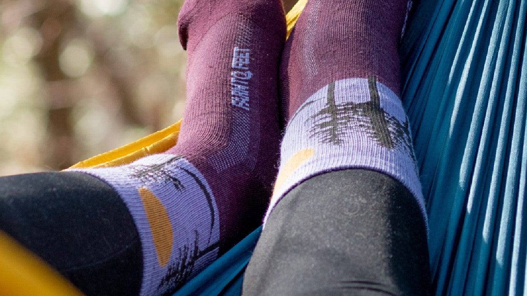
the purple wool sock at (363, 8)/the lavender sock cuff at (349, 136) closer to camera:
lavender sock cuff
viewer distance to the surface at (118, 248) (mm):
850
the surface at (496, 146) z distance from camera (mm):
884
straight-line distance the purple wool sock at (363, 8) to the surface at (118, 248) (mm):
298
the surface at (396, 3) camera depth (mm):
1034
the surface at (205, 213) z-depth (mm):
926
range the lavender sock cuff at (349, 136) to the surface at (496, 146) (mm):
106
